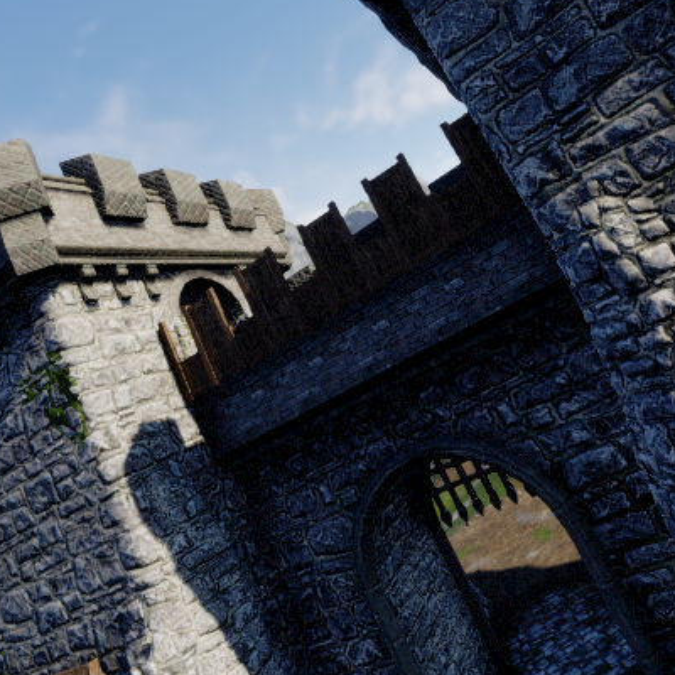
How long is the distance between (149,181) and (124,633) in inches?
467

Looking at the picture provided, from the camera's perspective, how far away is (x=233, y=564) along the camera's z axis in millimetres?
13371

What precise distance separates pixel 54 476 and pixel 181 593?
156 inches

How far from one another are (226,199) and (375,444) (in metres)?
10.2

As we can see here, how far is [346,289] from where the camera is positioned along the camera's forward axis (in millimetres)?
11862

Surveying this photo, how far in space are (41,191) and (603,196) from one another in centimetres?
1185

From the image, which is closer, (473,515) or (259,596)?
(259,596)

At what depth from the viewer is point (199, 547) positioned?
12.7 metres

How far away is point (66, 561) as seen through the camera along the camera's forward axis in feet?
43.4

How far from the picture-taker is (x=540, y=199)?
24.3ft

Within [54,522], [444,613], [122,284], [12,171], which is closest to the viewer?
[12,171]

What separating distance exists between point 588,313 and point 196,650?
9984 mm

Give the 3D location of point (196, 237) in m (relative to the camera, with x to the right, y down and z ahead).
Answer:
(-4.46, -3.29, 16.99)

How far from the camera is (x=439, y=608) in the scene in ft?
50.0

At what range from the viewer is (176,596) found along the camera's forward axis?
39.8ft

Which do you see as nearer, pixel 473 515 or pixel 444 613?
pixel 444 613

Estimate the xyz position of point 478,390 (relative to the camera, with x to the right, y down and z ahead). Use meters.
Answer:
(2.97, 1.02, 11.52)

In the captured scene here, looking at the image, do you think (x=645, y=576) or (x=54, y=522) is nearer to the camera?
(x=645, y=576)

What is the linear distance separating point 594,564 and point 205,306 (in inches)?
398

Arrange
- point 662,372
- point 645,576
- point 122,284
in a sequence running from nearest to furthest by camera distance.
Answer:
1. point 662,372
2. point 645,576
3. point 122,284

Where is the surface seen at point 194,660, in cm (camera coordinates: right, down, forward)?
(-277, 618, 1175)

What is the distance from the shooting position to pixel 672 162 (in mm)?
6548

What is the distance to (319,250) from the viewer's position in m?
12.1
